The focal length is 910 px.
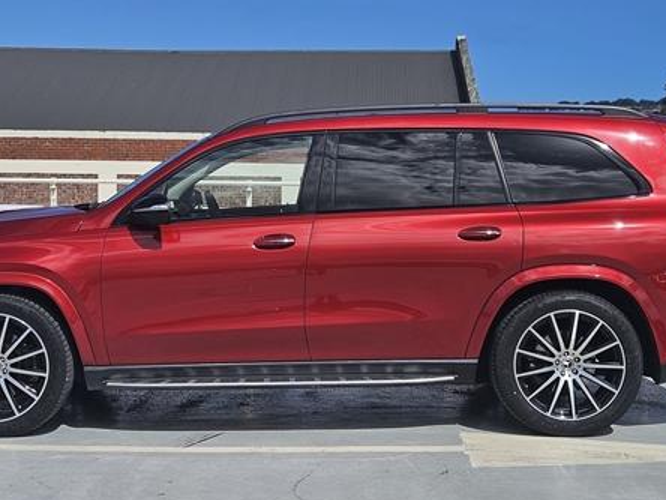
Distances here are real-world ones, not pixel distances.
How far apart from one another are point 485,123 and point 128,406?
9.67 ft

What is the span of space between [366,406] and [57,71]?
29.0 metres

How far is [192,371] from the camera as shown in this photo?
516 cm

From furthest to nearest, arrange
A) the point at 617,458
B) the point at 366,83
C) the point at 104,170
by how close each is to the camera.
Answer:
the point at 366,83 → the point at 104,170 → the point at 617,458

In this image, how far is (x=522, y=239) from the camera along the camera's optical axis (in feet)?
16.7

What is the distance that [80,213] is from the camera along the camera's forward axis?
5294 mm

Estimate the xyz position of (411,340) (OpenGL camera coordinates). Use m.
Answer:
(0.44, -0.50, -5.14)

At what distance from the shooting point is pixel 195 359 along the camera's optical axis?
16.9 ft

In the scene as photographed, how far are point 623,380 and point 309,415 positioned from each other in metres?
1.92

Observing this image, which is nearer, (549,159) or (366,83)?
(549,159)

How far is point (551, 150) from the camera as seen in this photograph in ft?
17.3

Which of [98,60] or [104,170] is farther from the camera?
[98,60]

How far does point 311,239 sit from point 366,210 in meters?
0.36

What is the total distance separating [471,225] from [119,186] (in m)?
9.16

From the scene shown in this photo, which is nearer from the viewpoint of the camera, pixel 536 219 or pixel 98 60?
pixel 536 219

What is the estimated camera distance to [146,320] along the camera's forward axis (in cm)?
510

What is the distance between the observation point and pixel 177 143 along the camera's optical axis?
26436 millimetres

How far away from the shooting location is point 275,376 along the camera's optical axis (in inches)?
204

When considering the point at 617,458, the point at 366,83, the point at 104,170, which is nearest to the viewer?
the point at 617,458

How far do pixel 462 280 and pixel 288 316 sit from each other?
989mm

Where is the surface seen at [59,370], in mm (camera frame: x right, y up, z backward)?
(-1544, -676, -5146)

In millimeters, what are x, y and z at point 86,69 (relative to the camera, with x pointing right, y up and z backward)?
(-8915, 6498, -32495)

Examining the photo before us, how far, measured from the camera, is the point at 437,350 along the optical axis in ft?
17.0
